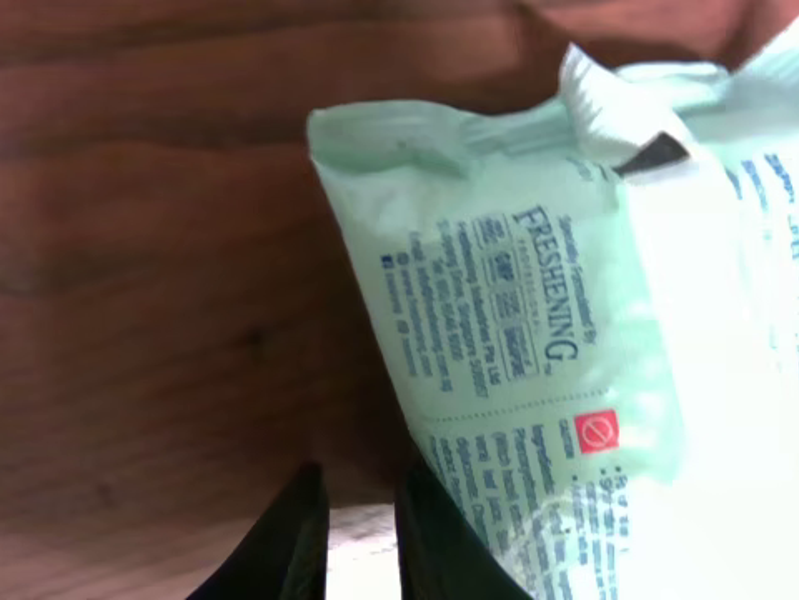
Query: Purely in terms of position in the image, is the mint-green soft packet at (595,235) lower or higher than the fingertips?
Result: higher
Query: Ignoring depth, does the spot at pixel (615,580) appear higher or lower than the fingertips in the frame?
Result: lower
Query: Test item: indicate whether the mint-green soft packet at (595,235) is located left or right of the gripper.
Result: right
